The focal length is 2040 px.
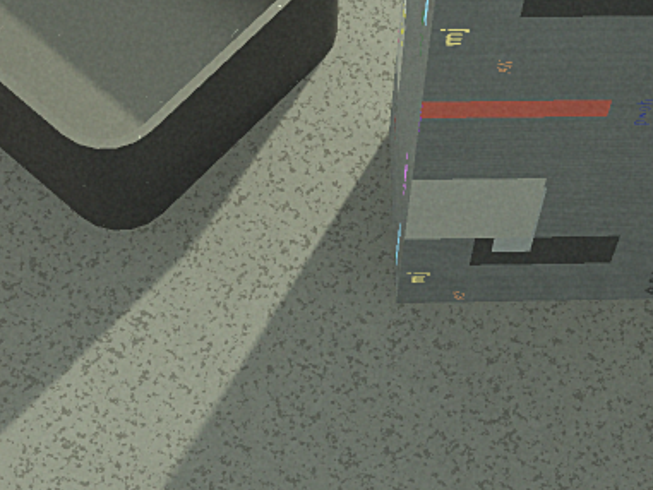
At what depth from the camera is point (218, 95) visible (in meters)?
0.553

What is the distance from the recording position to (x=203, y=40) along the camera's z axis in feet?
1.964

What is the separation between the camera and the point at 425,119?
0.467 metres

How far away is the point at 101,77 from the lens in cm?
59.3

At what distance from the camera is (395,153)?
56.3cm

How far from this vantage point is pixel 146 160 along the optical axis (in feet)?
1.786

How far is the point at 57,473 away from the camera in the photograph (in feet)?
1.797

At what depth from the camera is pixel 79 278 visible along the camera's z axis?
22.47 inches

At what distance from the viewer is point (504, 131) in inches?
18.63
